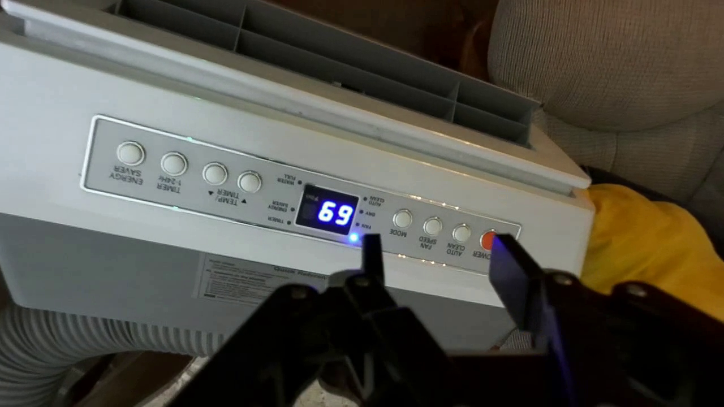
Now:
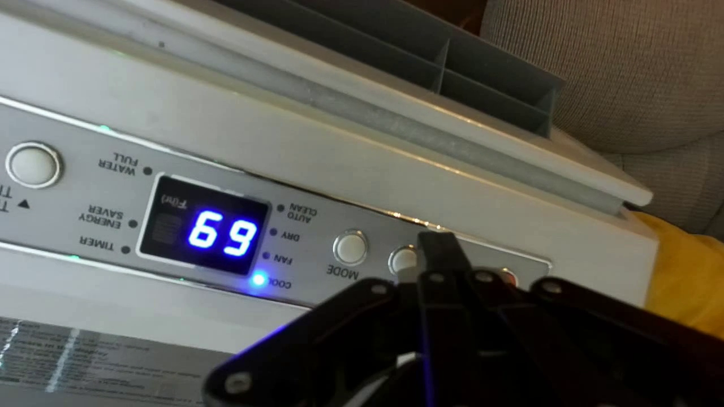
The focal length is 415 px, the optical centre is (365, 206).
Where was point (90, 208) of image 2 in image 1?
[273, 202]
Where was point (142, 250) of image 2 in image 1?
[296, 222]
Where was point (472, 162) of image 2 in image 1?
[472, 167]
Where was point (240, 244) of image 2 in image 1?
[343, 218]
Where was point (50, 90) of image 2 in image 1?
[256, 145]
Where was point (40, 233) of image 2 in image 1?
[250, 215]
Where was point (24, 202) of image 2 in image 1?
[244, 200]
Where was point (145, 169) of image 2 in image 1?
[298, 181]
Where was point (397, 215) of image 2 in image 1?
[428, 200]
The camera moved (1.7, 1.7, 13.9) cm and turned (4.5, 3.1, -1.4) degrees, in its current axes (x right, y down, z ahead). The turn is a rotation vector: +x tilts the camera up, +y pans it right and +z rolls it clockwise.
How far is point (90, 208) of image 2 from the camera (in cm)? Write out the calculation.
Same point in image 1: (273, 202)
Lens distortion: small
With the camera's turn undone = (273, 202) rotated by (-4.5, -3.1, 1.4) degrees = (249, 232)
Shift in x = 249 - 90 = 159 px
Pixels from centre = 249 - 365 = -116 px
Depth = (focal length · move right - pixels from centre · move ahead) / shift = (415 · 1.7 - (-116) · 13.9) / 159 = (705.5 - (-1612.4)) / 159 = 2317.9 / 159 = 14.6 cm
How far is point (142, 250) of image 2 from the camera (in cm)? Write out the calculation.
Same point in image 1: (296, 222)
Lens distortion: small
With the camera's turn undone = (296, 222) rotated by (-4.5, -3.1, 1.4) degrees = (271, 253)
Shift in x = 271 - 142 = 129 px
Pixels from centre = 271 - 365 = -94 px
Depth = (focal length · move right - pixels from centre · move ahead) / shift = (415 · 1.7 - (-94) · 13.9) / 129 = (705.5 - (-1306.6)) / 129 = 2012.1 / 129 = 15.6 cm
